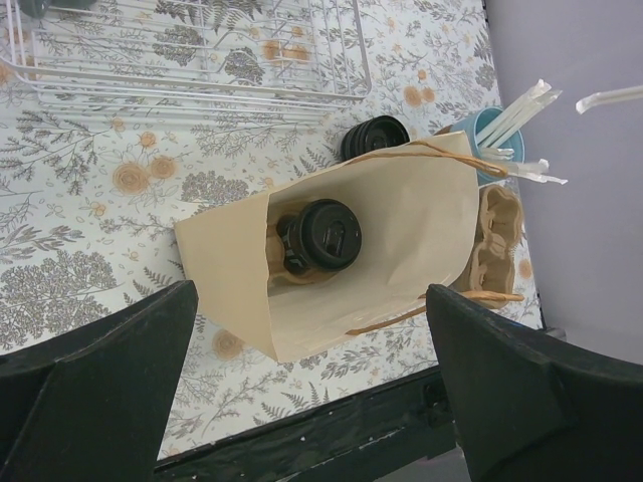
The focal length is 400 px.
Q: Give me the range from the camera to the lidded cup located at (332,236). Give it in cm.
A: Around 46.3 centimetres
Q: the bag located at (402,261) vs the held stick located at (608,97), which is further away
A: The held stick
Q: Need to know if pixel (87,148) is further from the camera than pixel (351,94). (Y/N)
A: N
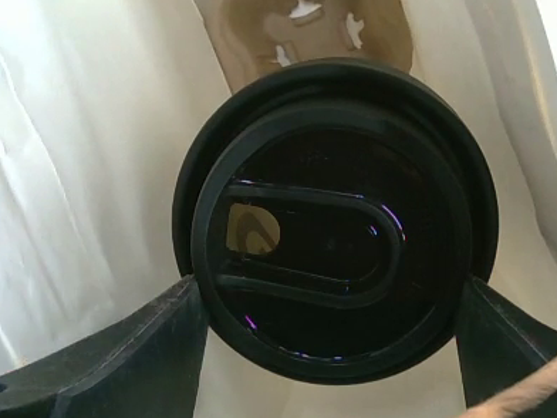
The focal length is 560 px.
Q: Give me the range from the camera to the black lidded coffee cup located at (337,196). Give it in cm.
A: Around 13.3 centimetres
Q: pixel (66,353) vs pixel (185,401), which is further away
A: Pixel (185,401)
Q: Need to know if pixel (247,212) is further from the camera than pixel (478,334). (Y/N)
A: Y
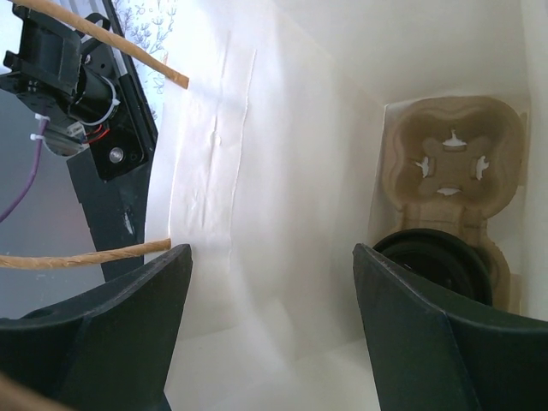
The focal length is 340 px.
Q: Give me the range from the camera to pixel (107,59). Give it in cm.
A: Around 44.6 centimetres
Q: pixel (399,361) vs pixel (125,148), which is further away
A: Pixel (125,148)
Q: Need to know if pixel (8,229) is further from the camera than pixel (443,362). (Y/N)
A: Y
